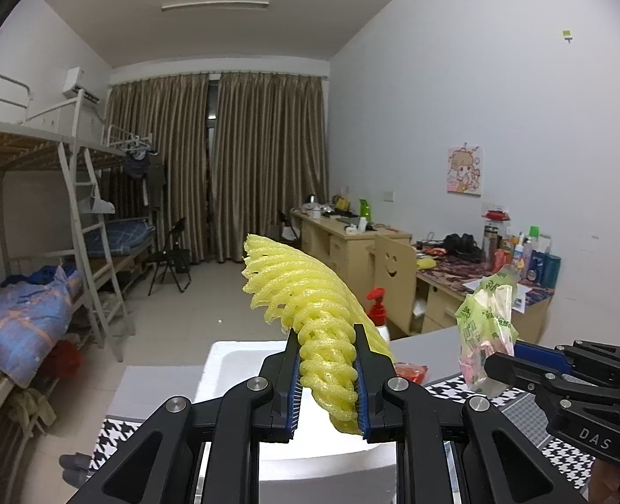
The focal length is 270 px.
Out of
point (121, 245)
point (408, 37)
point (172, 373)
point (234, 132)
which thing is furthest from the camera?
point (234, 132)

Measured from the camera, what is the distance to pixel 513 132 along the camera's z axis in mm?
1028

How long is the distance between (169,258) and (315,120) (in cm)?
276.8

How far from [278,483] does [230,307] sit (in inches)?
94.93

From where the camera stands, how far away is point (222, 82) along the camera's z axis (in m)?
3.14

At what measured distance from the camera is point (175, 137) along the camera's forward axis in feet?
10.42

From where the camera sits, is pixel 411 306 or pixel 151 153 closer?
pixel 411 306

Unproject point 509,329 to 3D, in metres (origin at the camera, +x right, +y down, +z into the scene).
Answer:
(0.136, 0.052, 0.141)

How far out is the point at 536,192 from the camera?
0.96 m

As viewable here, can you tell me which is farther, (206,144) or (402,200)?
(206,144)

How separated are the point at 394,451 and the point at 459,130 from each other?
182.8 cm

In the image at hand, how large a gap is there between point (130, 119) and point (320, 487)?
170.98 inches

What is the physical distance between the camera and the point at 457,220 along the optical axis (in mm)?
1552

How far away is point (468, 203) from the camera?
1.45 m

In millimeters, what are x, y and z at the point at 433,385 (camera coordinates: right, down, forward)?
(230, 250, 422)

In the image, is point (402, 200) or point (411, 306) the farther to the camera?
point (402, 200)

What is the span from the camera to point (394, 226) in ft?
7.54

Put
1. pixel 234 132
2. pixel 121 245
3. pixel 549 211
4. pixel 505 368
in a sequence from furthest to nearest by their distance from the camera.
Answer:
1. pixel 234 132
2. pixel 121 245
3. pixel 549 211
4. pixel 505 368

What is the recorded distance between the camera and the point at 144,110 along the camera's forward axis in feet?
9.56

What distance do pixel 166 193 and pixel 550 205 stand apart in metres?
4.01

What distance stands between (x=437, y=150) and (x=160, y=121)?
3490 mm

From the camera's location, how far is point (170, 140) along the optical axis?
10.384 ft

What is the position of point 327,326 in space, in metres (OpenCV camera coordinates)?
(0.006, 0.026, 0.092)
